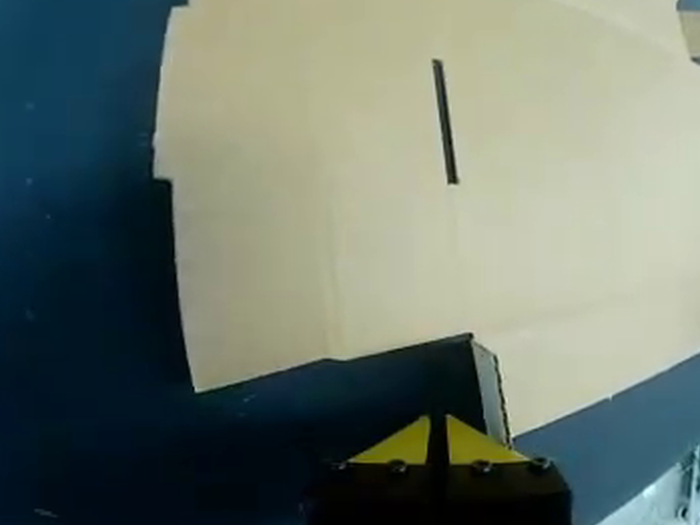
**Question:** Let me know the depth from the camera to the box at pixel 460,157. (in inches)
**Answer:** 5.1 inches, roughly.

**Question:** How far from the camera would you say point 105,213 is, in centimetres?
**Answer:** Point 105,213 sits about 10.1 centimetres away.

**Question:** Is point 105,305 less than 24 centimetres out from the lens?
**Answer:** yes

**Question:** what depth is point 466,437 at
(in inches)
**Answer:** Maybe 3.6 inches.

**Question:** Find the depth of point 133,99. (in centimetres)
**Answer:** About 10.4 centimetres.

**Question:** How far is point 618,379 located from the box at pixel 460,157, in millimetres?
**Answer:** About 112 millimetres apart.

